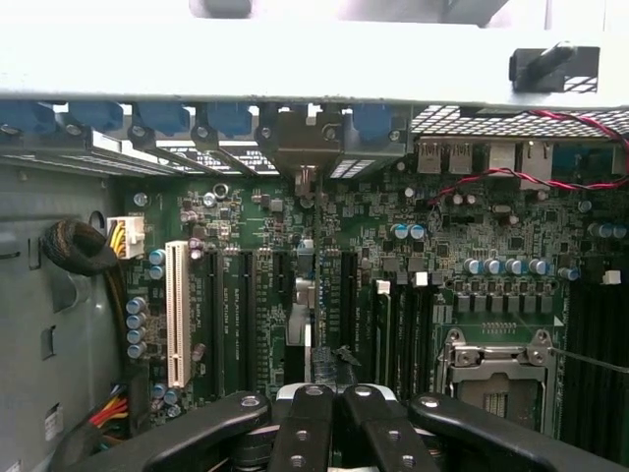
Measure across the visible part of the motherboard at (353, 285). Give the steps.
Real size ≈ 27.3 cm
Edges: (127, 279), (568, 291)
Size in pixels = √((568 − 127)² + (291 − 279)²) = 441 px
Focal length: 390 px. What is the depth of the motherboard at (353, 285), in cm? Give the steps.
Depth = focal length × real size ÷ size in pixels = 390 × 27.3 ÷ 441 = 24.1 cm
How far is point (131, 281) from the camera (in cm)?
23.5
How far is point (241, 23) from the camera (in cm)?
8.1
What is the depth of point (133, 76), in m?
0.08
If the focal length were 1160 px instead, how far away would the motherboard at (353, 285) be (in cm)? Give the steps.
Depth = focal length × real size ÷ size in pixels = 1160 × 27.3 ÷ 441 = 71.8 cm
